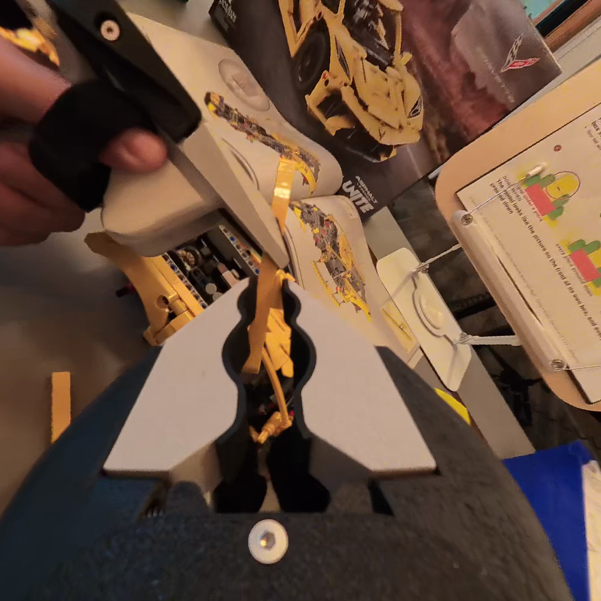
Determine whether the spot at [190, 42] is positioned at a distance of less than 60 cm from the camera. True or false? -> True.
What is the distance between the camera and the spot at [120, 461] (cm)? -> Depth: 6.0 cm.
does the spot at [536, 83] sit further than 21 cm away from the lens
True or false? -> True.
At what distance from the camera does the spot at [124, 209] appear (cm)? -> 12.6 cm from the camera.
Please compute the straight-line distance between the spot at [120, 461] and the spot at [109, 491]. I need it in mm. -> I get 6 mm.
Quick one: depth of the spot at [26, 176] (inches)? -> 4.8 in or so.
